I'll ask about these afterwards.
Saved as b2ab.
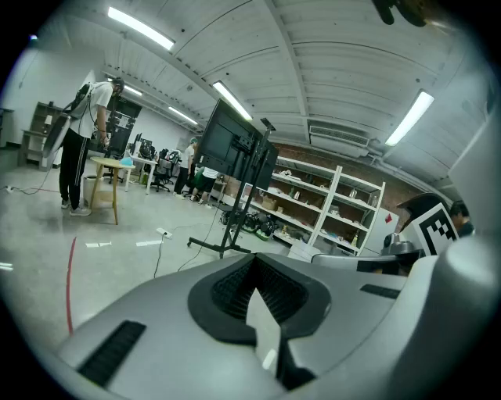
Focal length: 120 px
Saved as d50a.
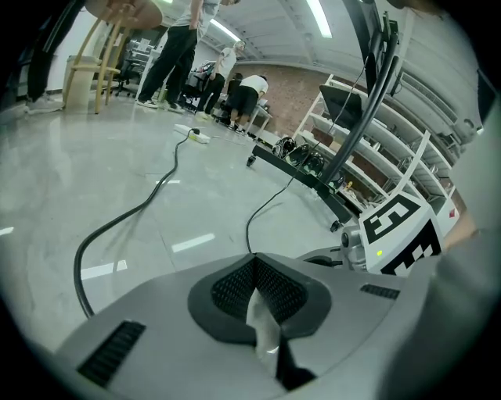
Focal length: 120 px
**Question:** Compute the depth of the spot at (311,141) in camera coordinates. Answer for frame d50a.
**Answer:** roughly 6.3 ft

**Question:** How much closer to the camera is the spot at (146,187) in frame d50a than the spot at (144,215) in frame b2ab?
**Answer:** 4.2 ft

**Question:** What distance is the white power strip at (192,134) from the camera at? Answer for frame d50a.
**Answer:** roughly 1.8 ft

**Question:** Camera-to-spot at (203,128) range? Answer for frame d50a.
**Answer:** roughly 3.2 ft

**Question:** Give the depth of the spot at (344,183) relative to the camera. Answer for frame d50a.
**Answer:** roughly 6.9 ft

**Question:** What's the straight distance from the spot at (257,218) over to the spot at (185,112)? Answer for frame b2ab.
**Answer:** roughly 14.9 ft

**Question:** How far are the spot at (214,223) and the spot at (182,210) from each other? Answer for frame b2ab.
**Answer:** roughly 2.5 ft

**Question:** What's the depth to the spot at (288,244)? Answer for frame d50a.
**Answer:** roughly 0.9 ft

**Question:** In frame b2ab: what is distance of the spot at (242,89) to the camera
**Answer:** roughly 6.7 ft

